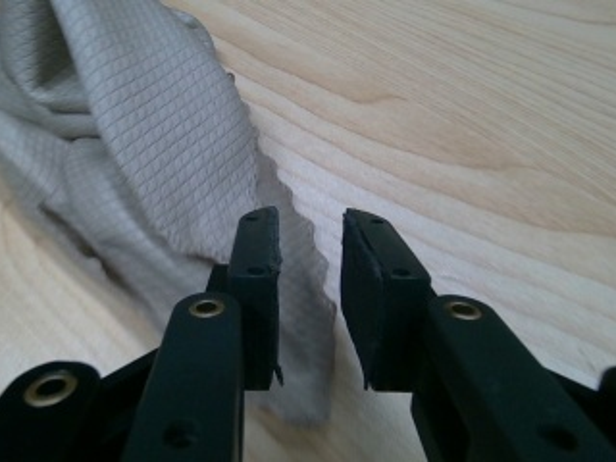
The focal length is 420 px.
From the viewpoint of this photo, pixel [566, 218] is 5.6 in away.
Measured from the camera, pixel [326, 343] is 4.1 in away.
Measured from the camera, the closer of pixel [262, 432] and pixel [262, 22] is pixel [262, 432].
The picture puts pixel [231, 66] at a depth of 6.9 in.
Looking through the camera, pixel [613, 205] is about 5.7 in away.
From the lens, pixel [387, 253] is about 3.3 in away.
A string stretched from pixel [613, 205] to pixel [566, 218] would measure 0.7 in.
